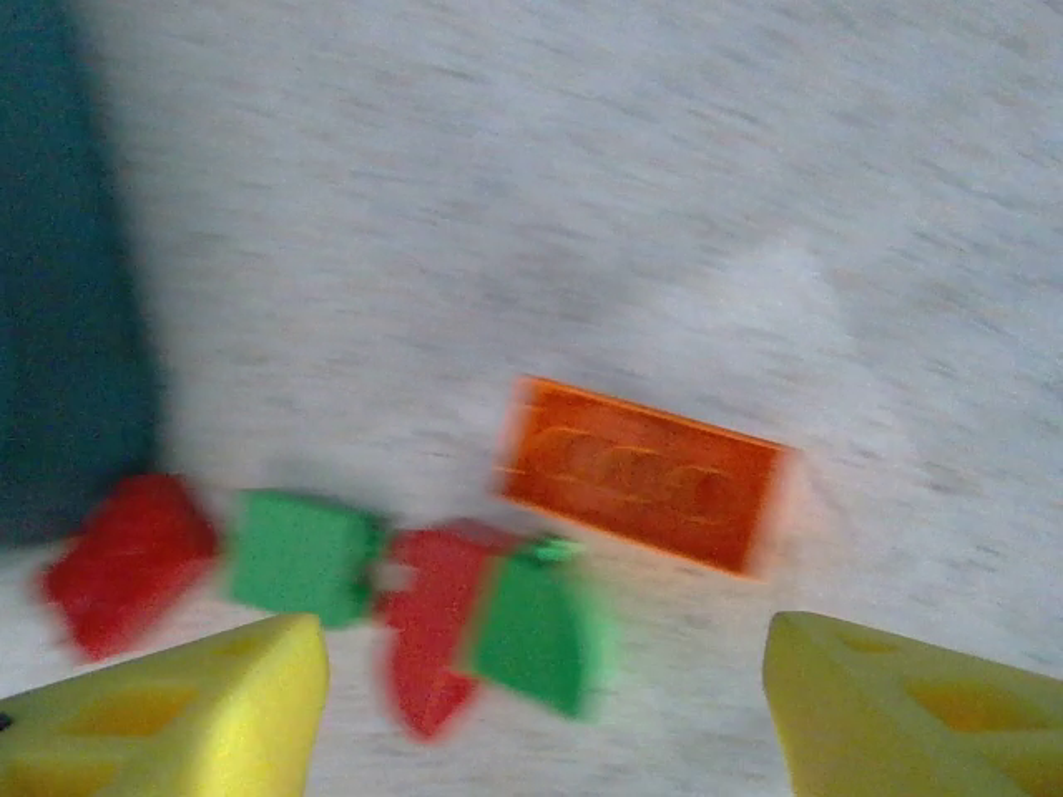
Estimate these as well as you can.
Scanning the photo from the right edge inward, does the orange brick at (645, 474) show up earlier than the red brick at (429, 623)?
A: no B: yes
B
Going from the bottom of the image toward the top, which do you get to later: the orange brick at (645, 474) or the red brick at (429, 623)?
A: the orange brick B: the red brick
A
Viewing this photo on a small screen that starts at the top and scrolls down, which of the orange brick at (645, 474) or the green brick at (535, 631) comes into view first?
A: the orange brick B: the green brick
A
